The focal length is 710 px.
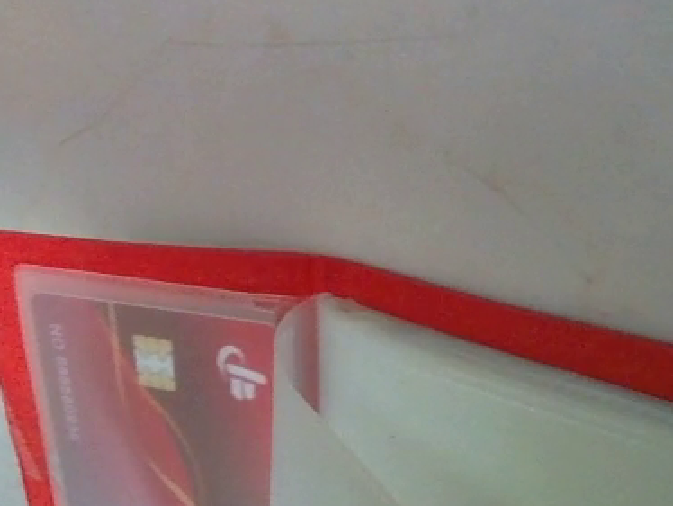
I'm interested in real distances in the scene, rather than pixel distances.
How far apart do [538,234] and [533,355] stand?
0.054 feet

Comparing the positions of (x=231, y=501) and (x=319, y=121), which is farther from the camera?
(x=231, y=501)

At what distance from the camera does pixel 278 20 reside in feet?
0.38

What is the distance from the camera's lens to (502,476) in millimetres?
105

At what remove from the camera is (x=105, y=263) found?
161 millimetres

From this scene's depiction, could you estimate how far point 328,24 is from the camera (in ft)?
0.36

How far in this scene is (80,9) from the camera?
150mm

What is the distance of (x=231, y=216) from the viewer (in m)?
0.13

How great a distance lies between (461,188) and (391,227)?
0.01 meters

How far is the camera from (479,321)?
0.334 ft

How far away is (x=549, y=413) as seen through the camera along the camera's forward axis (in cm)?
9.8

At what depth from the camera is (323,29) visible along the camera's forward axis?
0.11 metres

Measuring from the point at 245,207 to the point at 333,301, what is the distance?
2.6 centimetres

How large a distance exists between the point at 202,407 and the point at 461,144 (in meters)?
0.07

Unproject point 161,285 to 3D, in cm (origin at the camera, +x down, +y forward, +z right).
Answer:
(0.6, 13.2, -3.3)

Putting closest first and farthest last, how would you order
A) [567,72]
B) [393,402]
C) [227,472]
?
[567,72]
[393,402]
[227,472]

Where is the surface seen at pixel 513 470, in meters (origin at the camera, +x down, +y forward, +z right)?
(0.032, 0.104, 0.026)

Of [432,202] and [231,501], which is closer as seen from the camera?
[432,202]

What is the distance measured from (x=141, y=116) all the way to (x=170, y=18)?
0.02 metres

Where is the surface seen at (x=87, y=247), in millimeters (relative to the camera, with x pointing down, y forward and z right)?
(-1, 169, -61)

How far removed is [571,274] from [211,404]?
7.0 centimetres

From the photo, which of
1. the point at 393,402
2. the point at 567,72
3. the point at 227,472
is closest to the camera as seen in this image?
the point at 567,72
